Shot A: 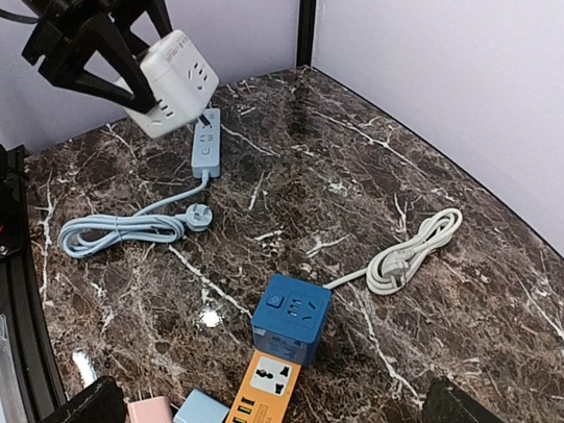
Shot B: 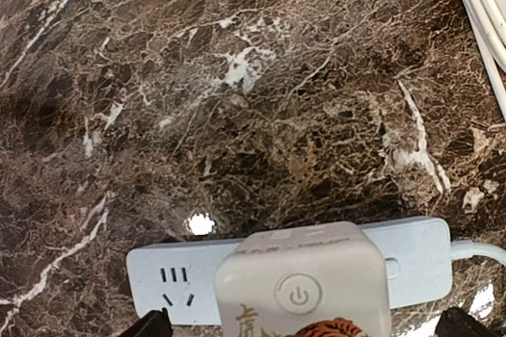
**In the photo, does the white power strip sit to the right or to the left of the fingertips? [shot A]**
Left

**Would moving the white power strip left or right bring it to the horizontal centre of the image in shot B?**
Right

